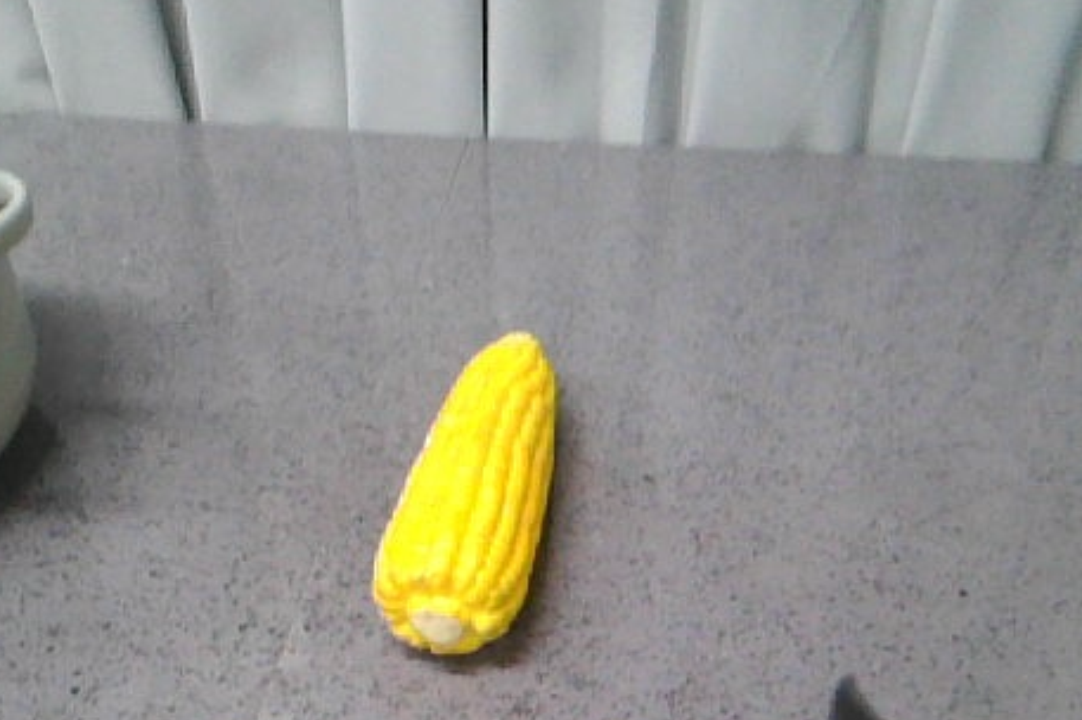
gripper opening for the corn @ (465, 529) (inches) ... 1.9
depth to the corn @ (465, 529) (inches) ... 15.0
